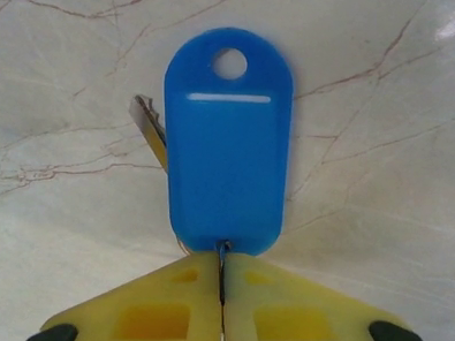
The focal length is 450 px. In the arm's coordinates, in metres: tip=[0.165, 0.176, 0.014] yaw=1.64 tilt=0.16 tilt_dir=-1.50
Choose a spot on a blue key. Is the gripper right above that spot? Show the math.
Blue key: at (228, 150)
Spot straight below the gripper: (226, 253)
Gap right in the image ≈ 0.001 m
Gap up in the image ≈ 0.029 m
Image right, in the arm's axes = (cos(yaw), sin(yaw)) = (cos(1.64), sin(1.64)) = (-0.069, 0.998)
Image up, in the arm's axes = (-sin(yaw), cos(yaw)) = (-0.998, -0.069)
Move = gap right × image right + gap up × image up = 0.001 × (-0.069, 0.998) + 0.029 × (-0.998, -0.069) = (-0.029, -0.001) m
Goal = tip + move = (0.165, 0.176) + (-0.029, -0.001) = (0.136, 0.175) m
Length of the move = √((-0.029)² + (-0.001)²) = 0.029 m
Lined up (within 0.02 m)? 0.029 ≥ 0.02, so no
